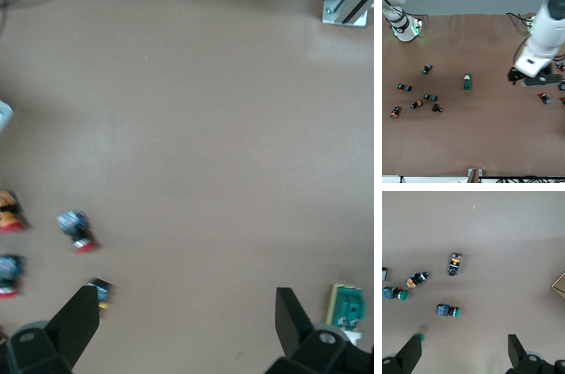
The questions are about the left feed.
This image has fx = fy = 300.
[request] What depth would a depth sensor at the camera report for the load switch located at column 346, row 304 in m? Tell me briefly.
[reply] It's about 0.52 m away.
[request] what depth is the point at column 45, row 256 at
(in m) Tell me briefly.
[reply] It's 0.60 m away.
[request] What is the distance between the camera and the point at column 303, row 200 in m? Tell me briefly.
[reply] Somewhere near 0.56 m.
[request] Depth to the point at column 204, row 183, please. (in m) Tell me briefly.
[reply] Close to 0.57 m.
